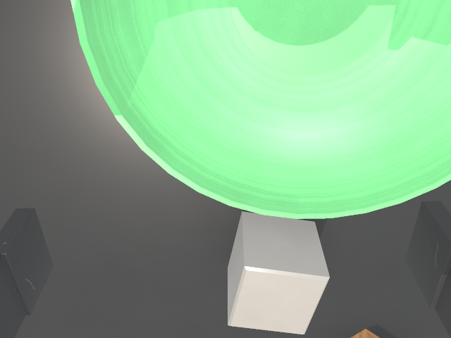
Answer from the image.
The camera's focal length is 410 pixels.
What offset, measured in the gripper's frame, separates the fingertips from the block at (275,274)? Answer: Right 2.6 cm, down 8.3 cm, forward 6.5 cm.
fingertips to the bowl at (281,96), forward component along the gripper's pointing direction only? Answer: 10.7 cm.
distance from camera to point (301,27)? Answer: 19.3 cm.
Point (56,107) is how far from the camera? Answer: 22.0 cm.
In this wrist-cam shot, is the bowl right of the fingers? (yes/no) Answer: Yes.
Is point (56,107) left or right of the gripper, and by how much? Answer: Left 9.0 cm.
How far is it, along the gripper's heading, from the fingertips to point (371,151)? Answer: 8.9 cm.
